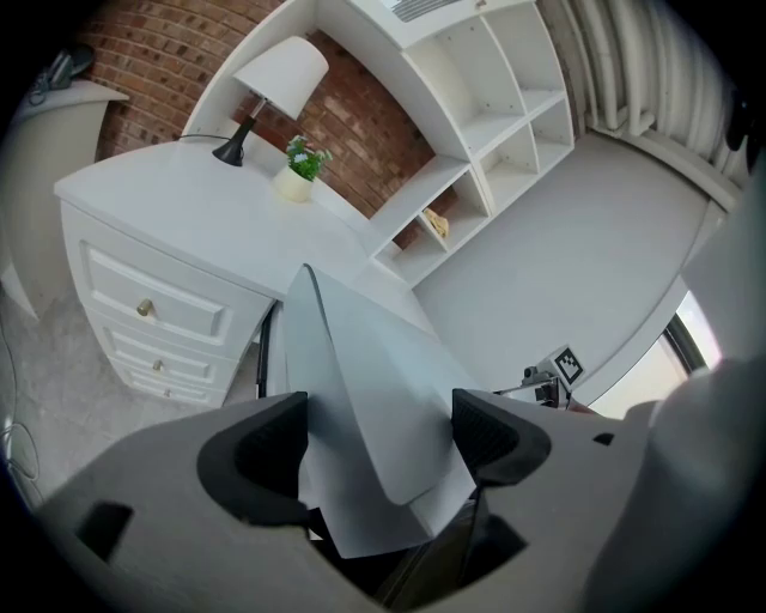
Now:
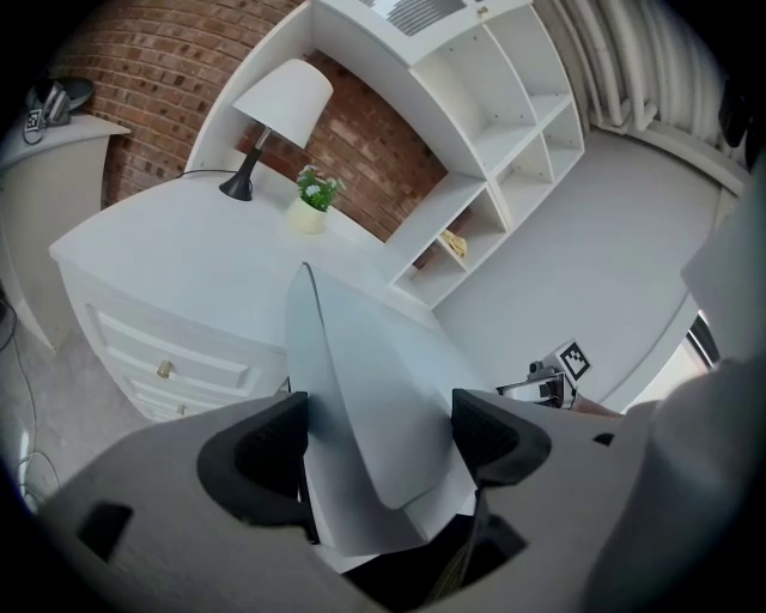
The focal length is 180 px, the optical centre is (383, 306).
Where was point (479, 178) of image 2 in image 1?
[463, 161]
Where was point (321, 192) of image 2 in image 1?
[308, 160]
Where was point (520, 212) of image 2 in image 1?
[503, 199]
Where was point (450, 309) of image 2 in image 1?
[431, 291]
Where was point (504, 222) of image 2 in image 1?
[487, 206]
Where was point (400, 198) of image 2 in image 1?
[387, 177]
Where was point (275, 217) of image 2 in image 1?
[263, 183]
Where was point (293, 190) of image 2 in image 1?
[283, 160]
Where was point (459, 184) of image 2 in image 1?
[444, 166]
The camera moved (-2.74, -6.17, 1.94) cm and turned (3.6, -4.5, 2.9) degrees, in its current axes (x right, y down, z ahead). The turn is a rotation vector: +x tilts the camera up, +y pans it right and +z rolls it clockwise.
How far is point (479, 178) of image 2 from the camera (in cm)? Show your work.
Match in image 1: (463, 161)
Lens distortion: too large to triangulate
Depth ≈ 50.0 cm
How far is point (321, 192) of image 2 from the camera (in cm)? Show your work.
Match in image 1: (308, 160)
Lens distortion: too large to triangulate
Depth ≈ 43.7 cm
